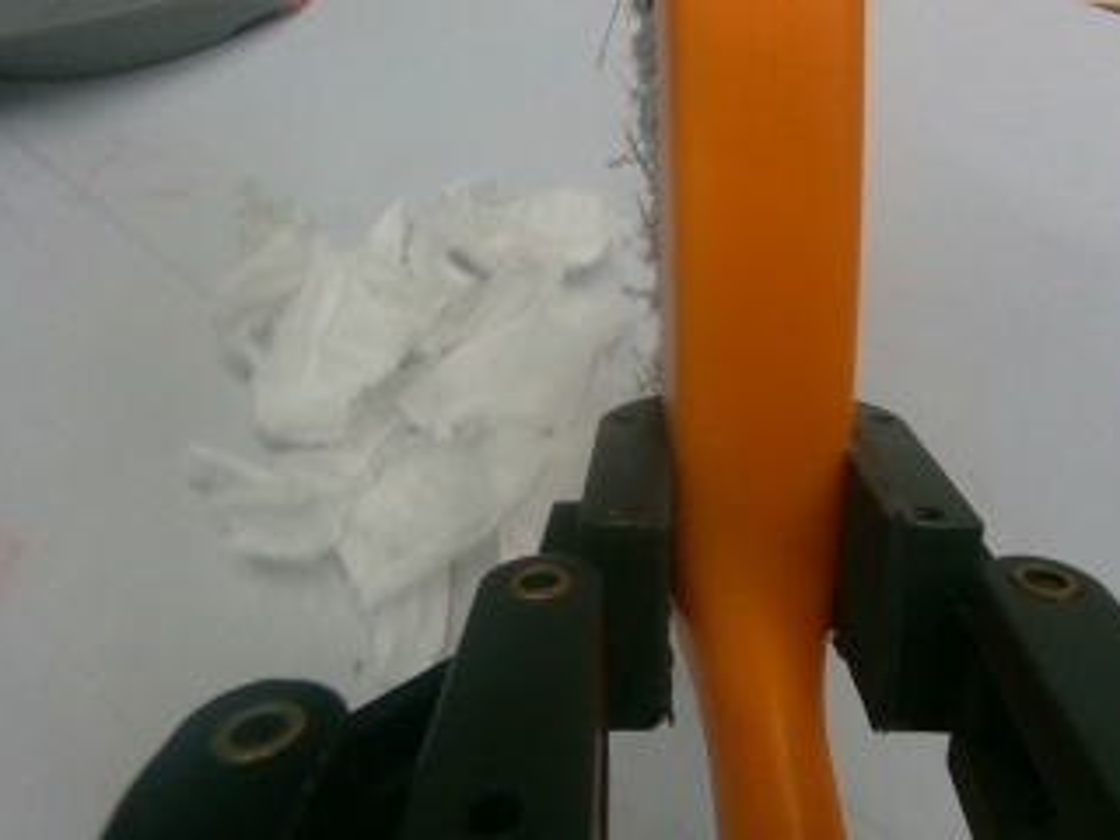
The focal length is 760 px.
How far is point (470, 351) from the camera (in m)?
0.231
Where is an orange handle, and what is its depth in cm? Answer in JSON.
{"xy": [757, 61], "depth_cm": 8.1}
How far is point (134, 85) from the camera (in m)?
0.318
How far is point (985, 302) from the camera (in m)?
0.228
